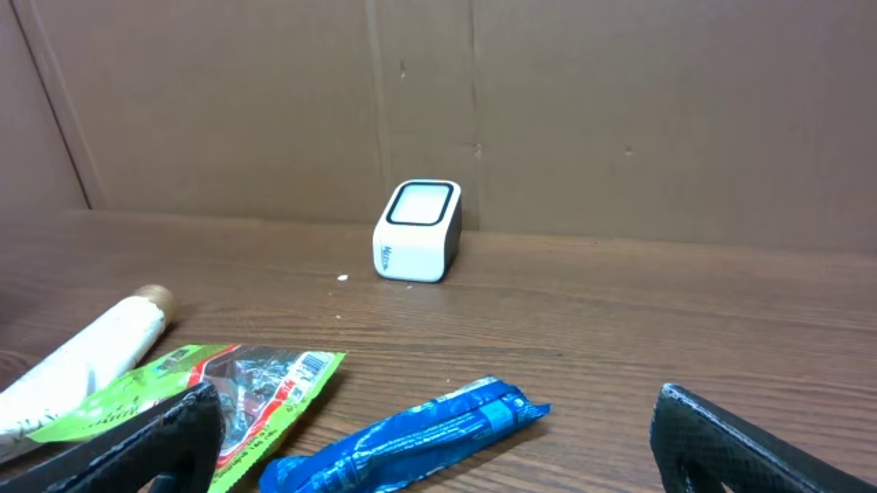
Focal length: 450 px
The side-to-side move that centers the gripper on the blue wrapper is 1.4 cm to the left.
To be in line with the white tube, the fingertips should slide 29.3 cm to the left.
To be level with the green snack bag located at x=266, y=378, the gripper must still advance 20.1 cm.
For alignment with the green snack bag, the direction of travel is left.
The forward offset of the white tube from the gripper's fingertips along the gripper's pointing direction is 23.7 cm.
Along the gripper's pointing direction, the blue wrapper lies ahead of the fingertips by 12.3 cm.
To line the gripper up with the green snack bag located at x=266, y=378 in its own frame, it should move 13.4 cm to the left and 17.0 cm down.
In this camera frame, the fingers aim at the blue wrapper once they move down.
